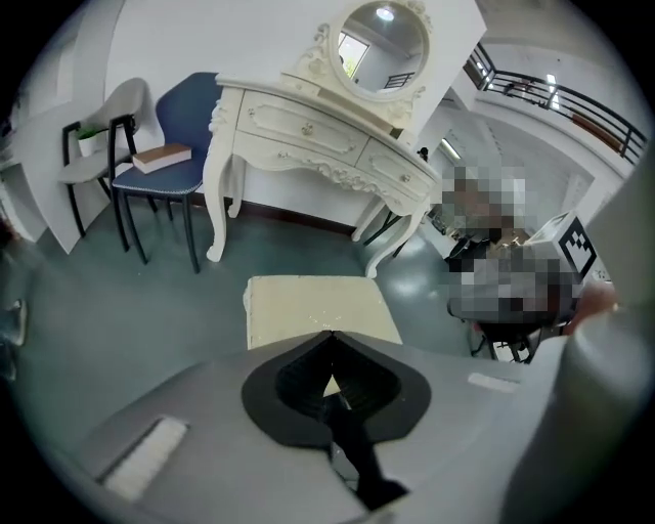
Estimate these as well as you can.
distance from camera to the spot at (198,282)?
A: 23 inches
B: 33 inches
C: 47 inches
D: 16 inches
A: 23 inches
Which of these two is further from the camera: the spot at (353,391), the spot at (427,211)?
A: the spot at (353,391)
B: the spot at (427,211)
B: the spot at (427,211)
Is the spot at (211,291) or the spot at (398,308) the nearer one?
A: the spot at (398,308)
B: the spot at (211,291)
B: the spot at (211,291)
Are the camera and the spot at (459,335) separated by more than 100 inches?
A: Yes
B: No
B: No
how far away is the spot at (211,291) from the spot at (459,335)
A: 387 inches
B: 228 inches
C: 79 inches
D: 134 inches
C: 79 inches
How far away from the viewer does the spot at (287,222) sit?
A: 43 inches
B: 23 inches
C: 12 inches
A: 43 inches
